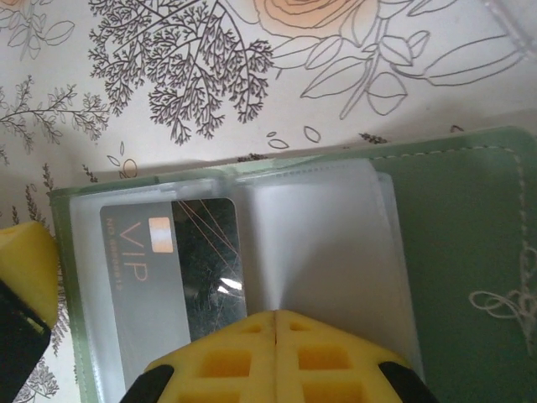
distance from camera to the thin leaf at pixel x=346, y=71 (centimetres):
8.2
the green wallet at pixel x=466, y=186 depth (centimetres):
7.0
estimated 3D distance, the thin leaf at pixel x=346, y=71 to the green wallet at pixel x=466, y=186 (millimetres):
39
